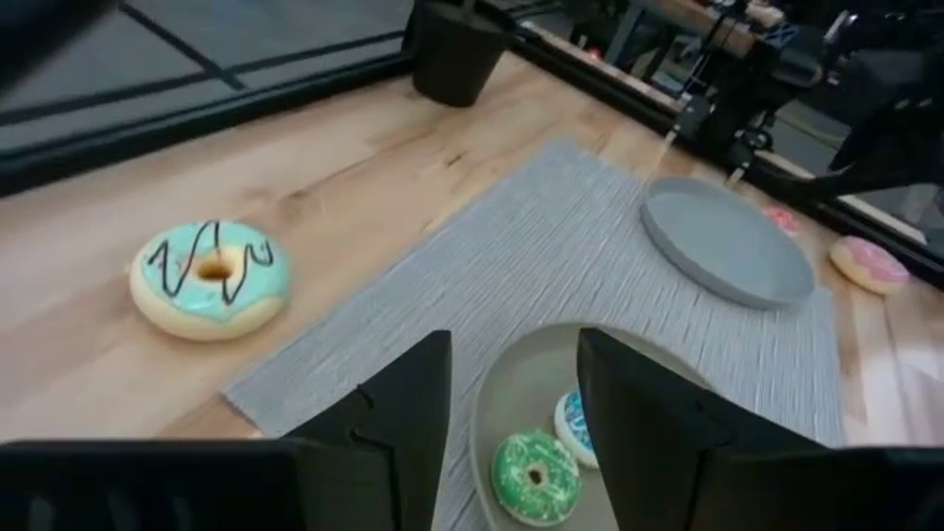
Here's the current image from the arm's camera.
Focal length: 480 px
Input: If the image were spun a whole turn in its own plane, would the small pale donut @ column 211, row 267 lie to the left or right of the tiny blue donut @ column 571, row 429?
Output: Left.
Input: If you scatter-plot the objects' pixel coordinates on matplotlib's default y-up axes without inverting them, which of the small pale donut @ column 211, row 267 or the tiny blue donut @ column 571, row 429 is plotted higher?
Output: The tiny blue donut.
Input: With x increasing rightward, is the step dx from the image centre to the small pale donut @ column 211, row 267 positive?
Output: No.
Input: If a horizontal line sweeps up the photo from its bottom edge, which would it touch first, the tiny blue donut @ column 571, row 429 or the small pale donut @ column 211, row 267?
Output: The tiny blue donut.
